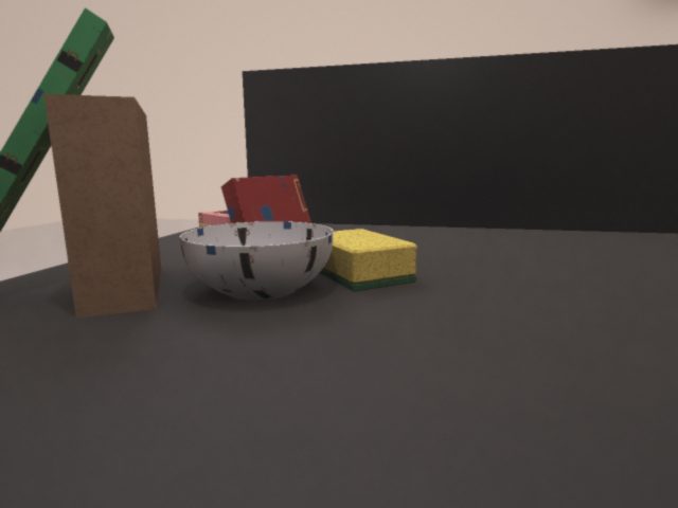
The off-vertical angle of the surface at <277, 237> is 14°.
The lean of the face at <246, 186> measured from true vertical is 23°.
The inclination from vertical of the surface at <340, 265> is 0°.
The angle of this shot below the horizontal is 12°.
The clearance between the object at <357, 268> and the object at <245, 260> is 0.6 centimeters.
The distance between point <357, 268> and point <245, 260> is 9.5 centimeters.
